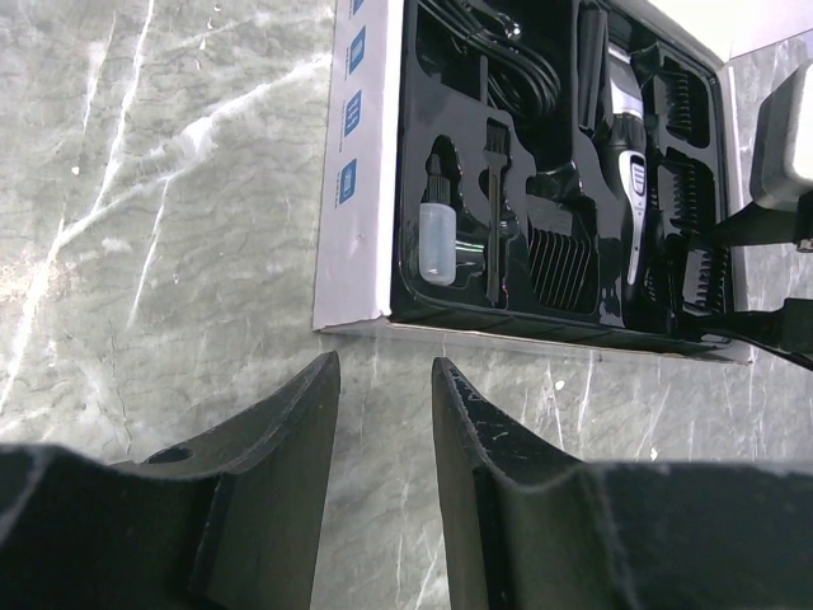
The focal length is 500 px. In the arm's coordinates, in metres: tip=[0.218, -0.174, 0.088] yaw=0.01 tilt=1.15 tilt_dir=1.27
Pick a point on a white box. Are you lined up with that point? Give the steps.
White box: at (718, 31)
Spot straight below the gripper: (290, 374)
Gap right in the picture ~ 0.249 m
Gap up in the picture ~ 0.230 m
Picture right, in the arm's axes = (cos(yaw), sin(yaw)) = (cos(0.01), sin(0.01)) = (1.000, 0.010)
Picture up, in the arm's axes = (-sin(yaw), cos(yaw)) = (-0.010, 1.000)
Move = gap right * picture right + gap up * picture up = 0.249 * (1.000, 0.010) + 0.230 * (-0.010, 1.000) = (0.247, 0.232) m
Goal = tip + move = (0.218, -0.174) + (0.247, 0.232) = (0.465, 0.058) m
Distance to move = sqrt(0.247**2 + 0.232**2) = 0.339 m
Lined up (within 0.02 m)? 0.339 >= 0.02, so no
